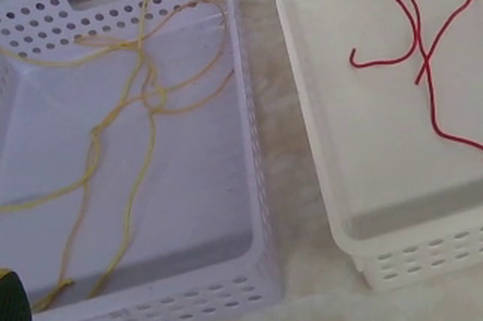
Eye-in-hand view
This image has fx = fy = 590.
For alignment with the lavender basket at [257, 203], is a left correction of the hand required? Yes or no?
yes
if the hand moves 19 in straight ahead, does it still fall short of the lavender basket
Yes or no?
no
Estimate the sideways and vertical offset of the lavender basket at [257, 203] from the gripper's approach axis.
left: 1.4 in, down: 5.3 in
